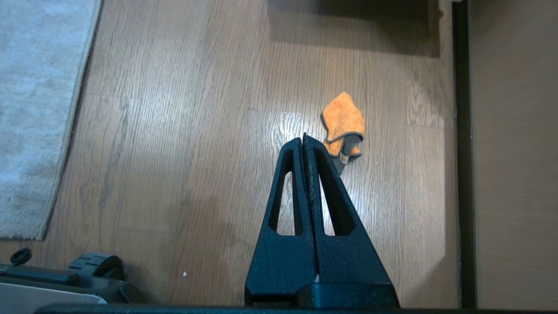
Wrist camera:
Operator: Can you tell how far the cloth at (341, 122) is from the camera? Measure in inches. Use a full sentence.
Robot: The cloth at (341, 122) appears at a camera distance of 25 in.
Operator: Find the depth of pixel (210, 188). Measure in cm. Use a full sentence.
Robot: Pixel (210, 188) sits 63 cm from the camera.
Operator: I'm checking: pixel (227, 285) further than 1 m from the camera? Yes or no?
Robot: no
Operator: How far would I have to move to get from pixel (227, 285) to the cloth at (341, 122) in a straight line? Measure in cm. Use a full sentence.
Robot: From pixel (227, 285) to the cloth at (341, 122) it is 44 cm.
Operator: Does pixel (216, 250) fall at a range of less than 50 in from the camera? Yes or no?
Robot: yes
